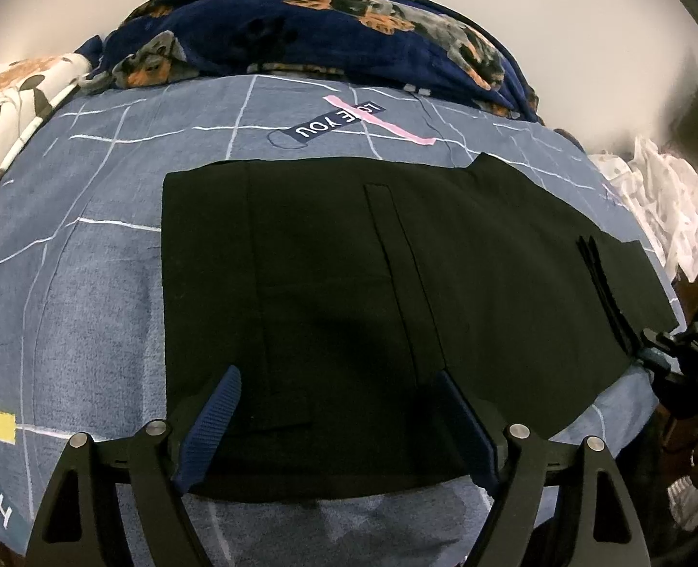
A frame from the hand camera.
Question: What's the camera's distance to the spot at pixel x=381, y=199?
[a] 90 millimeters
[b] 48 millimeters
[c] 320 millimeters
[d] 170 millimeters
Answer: d

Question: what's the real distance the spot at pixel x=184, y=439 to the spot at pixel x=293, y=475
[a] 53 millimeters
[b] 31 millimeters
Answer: a

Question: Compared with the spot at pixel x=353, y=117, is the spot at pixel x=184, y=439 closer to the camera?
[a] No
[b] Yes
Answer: b

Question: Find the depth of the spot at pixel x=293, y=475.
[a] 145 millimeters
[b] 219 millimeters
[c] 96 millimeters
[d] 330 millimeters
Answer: c

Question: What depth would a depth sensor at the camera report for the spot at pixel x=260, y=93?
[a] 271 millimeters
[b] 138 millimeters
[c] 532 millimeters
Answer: a

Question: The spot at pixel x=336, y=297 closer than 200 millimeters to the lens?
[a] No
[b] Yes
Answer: b

